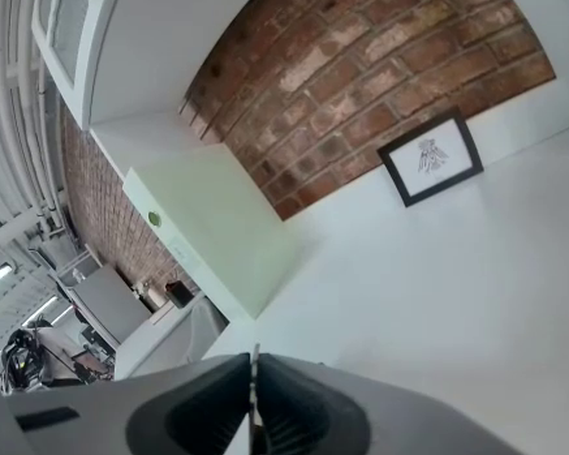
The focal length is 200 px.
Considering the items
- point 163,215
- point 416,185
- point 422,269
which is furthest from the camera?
point 416,185

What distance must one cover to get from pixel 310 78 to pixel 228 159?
252 mm

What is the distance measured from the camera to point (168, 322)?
0.77 meters

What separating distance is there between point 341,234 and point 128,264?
1936mm

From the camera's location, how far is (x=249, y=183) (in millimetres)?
441

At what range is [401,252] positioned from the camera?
0.796ft

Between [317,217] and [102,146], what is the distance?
0.48 metres

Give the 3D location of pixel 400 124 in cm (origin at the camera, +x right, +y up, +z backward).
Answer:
(23.6, 21.2, -36.3)

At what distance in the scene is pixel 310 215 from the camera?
45.6cm

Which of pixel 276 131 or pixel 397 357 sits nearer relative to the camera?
pixel 397 357

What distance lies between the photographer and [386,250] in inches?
10.51

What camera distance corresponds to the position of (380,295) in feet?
0.66

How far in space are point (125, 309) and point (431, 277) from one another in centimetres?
242.0

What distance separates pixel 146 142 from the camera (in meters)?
0.36

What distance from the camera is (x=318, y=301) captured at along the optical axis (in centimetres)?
25.7

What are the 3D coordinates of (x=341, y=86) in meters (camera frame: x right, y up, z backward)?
(0.124, 0.294, -0.373)

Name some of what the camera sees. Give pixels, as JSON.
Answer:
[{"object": "thin metal clip", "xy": [253, 353]}]

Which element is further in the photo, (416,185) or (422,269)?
(416,185)
